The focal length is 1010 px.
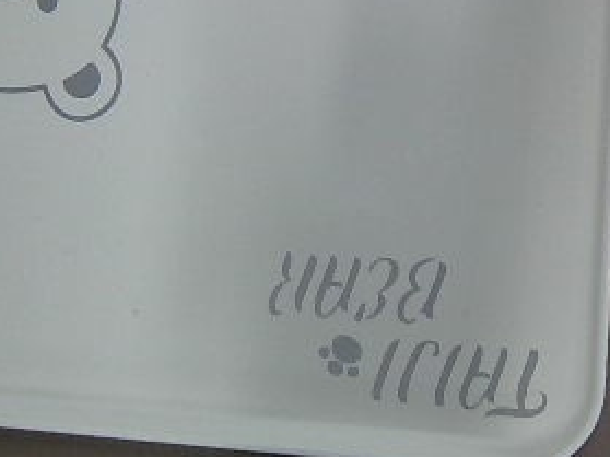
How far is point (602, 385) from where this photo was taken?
13.75 inches

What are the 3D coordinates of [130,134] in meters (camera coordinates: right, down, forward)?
(-0.066, -0.036, 0.393)

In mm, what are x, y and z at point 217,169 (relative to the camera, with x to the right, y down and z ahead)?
(-33, -22, 386)

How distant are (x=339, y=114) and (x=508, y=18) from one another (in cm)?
7.1

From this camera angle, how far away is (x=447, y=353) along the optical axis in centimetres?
36.8

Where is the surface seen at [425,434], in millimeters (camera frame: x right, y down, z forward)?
(44, 75, 370)

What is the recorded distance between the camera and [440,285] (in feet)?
1.205

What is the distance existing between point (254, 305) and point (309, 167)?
0.182 ft

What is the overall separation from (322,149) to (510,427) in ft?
0.401

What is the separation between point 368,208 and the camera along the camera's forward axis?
373 millimetres

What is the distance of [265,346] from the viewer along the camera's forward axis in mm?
384

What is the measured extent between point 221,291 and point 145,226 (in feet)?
0.127

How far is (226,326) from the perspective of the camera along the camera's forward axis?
387 mm

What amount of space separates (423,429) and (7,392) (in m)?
0.161

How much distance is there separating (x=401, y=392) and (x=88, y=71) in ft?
0.559

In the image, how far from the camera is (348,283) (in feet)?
1.232

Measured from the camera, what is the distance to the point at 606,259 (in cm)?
34.9

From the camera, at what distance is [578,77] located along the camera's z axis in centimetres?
35.1

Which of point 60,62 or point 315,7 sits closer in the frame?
point 315,7
